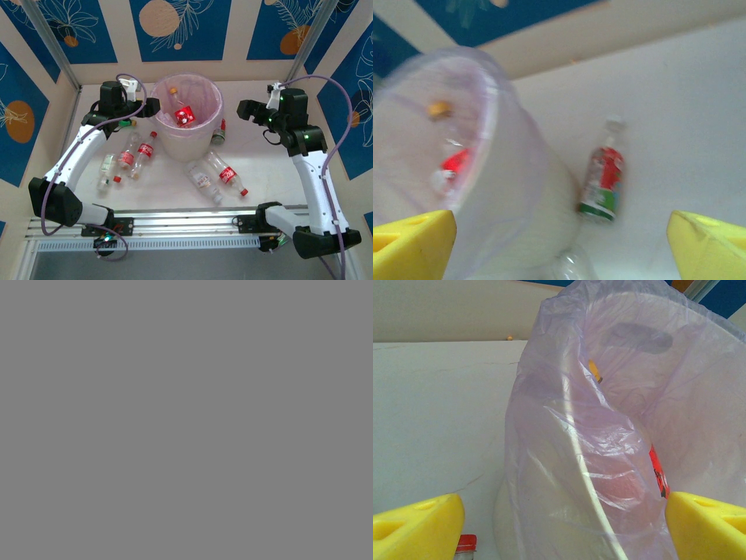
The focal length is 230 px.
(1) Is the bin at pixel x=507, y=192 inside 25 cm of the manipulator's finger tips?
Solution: yes
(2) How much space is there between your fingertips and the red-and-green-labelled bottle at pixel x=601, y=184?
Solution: 29.1 cm
